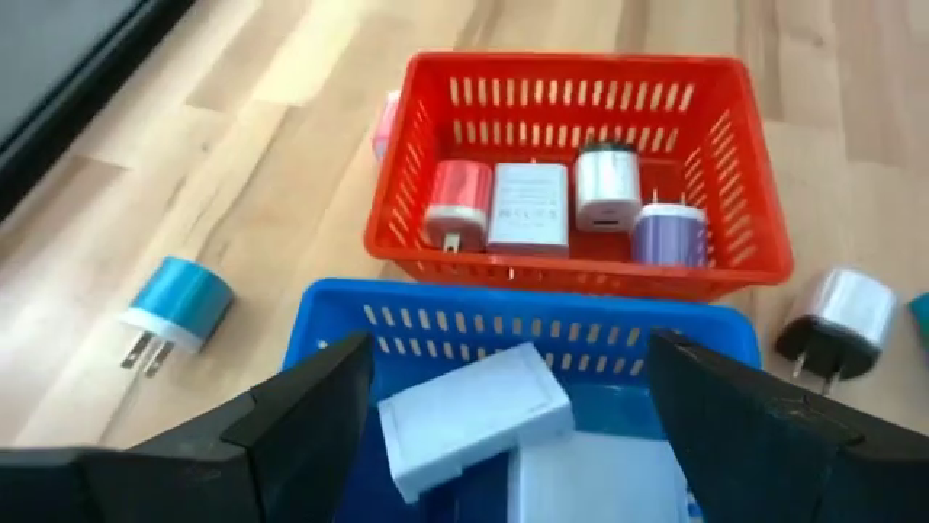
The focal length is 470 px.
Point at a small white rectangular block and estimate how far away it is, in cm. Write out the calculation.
Location: (491, 407)
Opposite edges: (387, 456), (555, 379)
Size in pixels = √((555 - 387)² + (456 - 379)²) = 185 px
True size ≈ 6.0 cm
Depth = focal length · true size / size in pixels = 470 · 6.0 / 185 = 15.2 cm
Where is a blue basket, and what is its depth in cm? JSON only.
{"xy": [440, 326], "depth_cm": 17.9}
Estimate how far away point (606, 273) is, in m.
0.164
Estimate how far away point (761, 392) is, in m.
0.073
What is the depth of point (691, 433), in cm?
8.8
